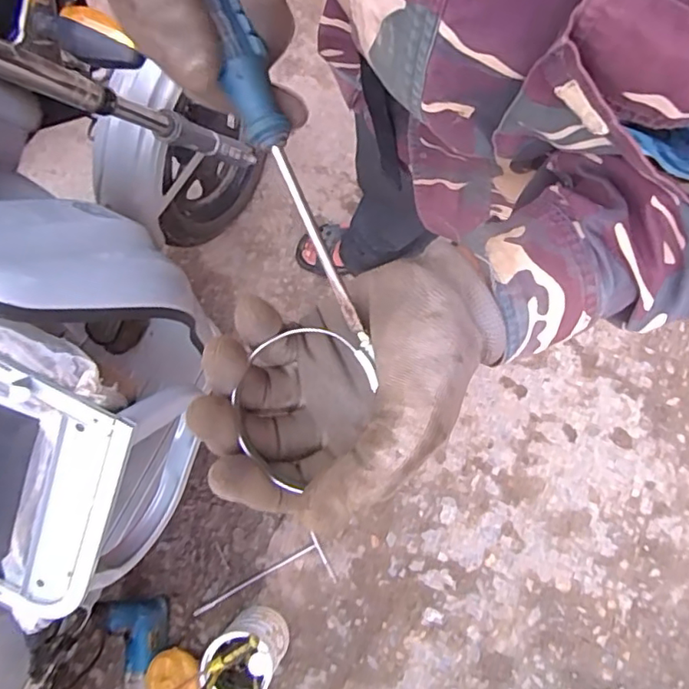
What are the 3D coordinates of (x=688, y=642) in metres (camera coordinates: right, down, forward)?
(0.704, 0.609, 1.084)

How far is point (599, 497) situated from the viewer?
116.1cm

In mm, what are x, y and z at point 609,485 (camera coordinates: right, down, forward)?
(577, 305, 1162)

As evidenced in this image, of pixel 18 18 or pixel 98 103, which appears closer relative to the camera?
pixel 18 18

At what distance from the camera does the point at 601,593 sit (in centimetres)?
112.7

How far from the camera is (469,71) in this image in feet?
0.768

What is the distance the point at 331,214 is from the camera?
1345 millimetres

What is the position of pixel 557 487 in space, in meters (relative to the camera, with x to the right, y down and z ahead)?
(0.465, 0.310, 1.177)

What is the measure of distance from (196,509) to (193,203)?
2.128ft

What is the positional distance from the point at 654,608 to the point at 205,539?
0.953m

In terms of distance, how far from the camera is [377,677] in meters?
1.149

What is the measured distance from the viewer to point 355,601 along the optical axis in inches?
46.68

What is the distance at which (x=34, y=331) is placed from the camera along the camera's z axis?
0.618 metres

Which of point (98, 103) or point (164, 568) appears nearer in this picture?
point (98, 103)

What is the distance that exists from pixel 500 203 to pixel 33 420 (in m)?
0.524

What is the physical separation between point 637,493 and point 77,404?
1.087 m

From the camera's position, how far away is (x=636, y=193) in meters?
0.263

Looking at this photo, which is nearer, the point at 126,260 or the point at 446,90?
the point at 446,90

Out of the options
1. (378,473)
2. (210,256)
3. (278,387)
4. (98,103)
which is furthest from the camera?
(210,256)

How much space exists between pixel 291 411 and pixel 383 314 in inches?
2.99

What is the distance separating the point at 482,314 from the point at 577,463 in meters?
1.057

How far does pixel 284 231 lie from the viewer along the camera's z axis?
1330mm

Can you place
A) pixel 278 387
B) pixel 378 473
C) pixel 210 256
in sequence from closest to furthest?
pixel 378 473 → pixel 278 387 → pixel 210 256
